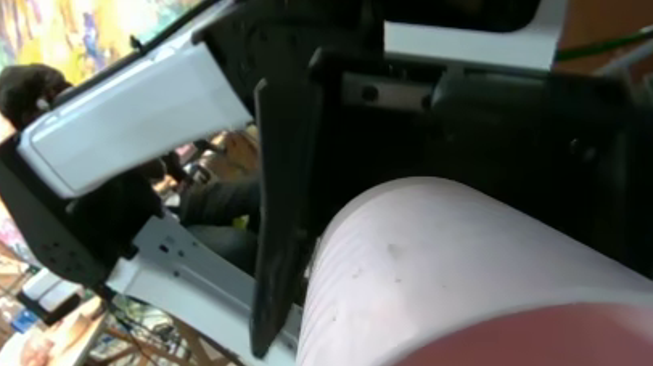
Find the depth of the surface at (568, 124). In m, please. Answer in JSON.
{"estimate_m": 0.157}
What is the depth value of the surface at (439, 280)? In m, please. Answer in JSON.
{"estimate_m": 0.075}
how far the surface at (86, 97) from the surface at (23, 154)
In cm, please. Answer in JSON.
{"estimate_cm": 7.5}
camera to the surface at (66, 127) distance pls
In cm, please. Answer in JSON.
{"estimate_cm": 33.3}
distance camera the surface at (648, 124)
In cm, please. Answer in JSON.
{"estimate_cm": 15.0}
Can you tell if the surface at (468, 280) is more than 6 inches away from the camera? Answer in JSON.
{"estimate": false}
